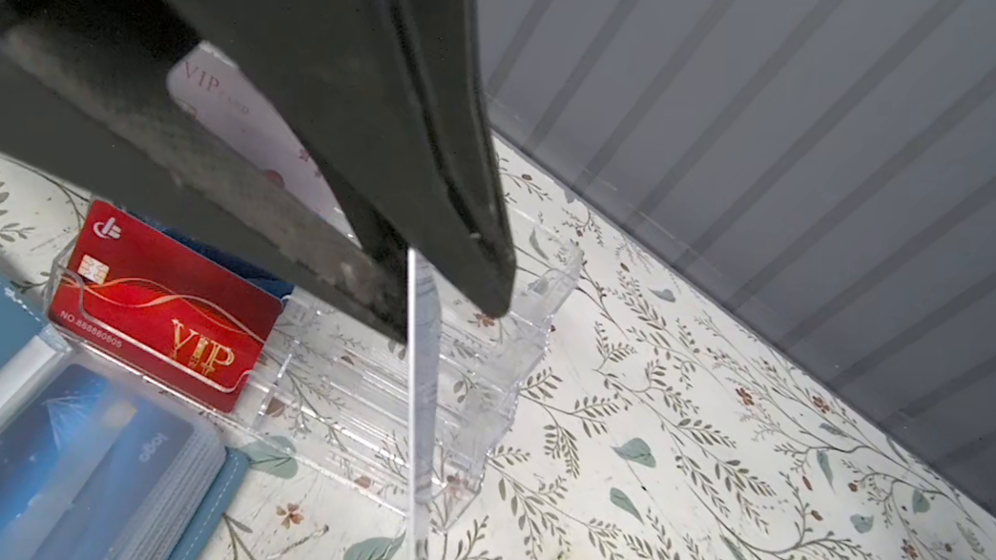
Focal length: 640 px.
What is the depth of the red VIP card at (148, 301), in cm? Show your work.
Actual span ~ 8.7 cm
Edge pixels: (68, 257), (258, 362)
Apparent span = sqrt((258 - 68)**2 + (362 - 257)**2) = 217 px
Distance from the camera = focal length * actual span / apparent span = 640 * 8.7 / 217 = 25.7 cm
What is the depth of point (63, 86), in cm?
7.3
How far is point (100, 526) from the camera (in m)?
0.208
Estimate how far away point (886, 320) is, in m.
0.533
